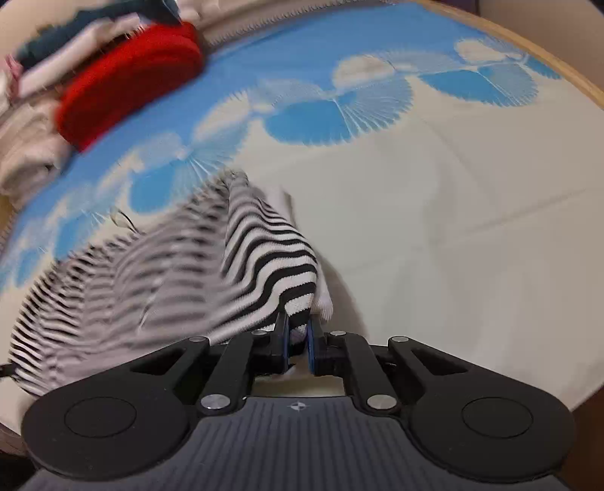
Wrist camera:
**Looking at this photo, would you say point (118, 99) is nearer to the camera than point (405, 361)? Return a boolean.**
False

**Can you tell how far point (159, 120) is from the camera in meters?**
0.660

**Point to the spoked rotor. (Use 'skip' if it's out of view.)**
skip

